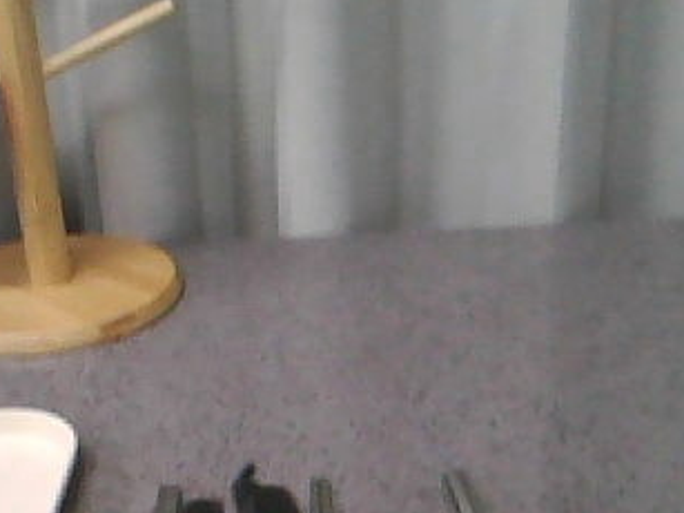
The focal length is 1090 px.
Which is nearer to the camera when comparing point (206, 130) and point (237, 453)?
point (237, 453)

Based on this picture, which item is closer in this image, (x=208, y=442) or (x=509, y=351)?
(x=208, y=442)

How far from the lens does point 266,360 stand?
1.798 ft

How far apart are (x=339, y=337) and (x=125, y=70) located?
0.222 metres

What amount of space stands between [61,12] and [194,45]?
0.270 ft

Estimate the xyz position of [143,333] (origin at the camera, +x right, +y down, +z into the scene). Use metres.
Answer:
(-0.106, 0.041, 0.579)

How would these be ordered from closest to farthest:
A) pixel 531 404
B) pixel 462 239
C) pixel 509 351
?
pixel 531 404
pixel 509 351
pixel 462 239

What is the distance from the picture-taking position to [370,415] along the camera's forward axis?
498 millimetres

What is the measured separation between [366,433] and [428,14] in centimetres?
28.8

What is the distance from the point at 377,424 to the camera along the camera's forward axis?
0.492 metres

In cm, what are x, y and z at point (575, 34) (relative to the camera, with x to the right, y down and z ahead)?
(13.5, -12.9, 66.5)

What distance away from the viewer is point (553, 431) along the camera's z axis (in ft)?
1.592

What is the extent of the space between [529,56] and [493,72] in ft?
0.072

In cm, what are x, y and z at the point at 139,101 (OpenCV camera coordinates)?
(-12.5, -9.6, 66.8)

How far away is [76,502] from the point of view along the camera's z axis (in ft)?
1.432

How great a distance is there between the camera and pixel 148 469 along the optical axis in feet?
1.505

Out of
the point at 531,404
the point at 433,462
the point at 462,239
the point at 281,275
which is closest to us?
the point at 433,462

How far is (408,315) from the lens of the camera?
1.947 ft

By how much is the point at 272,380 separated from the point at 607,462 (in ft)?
0.514

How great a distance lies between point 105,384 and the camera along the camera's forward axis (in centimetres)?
52.8

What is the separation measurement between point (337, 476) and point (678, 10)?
376 mm

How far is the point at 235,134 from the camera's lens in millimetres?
688

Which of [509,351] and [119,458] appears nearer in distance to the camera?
[119,458]
